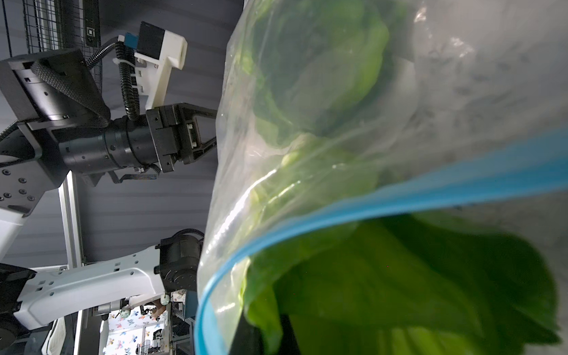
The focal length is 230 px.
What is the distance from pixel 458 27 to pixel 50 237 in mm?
841

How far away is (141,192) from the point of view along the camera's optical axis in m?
0.615

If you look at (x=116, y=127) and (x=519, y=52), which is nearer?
(x=519, y=52)

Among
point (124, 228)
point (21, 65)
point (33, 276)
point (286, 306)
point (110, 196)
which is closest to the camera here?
point (286, 306)

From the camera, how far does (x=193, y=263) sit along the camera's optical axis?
0.379 meters

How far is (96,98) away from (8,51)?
393 millimetres

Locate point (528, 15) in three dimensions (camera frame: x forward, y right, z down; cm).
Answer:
(11.0, 10.8, -6.7)

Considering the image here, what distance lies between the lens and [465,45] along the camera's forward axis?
0.130 metres

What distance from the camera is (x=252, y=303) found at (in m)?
0.076

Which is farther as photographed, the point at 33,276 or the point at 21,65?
the point at 33,276

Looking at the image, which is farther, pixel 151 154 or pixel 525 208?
pixel 151 154

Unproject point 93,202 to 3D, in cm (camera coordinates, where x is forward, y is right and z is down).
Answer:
(57.1, -50.6, 6.2)

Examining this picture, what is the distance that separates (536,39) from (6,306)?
56.5 centimetres

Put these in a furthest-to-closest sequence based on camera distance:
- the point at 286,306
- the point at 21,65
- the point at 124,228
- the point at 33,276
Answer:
the point at 124,228
the point at 33,276
the point at 21,65
the point at 286,306

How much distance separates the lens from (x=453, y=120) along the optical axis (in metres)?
0.135

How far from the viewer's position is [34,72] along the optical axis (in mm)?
187

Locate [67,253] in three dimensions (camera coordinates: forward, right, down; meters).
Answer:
(0.568, -0.579, 0.190)

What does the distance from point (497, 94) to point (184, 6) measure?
61.2 cm

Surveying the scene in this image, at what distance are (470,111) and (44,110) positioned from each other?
1.114 feet

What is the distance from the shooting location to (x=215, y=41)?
56.8 cm

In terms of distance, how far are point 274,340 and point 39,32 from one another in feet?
2.112

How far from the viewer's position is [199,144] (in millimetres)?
267

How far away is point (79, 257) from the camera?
0.586 m
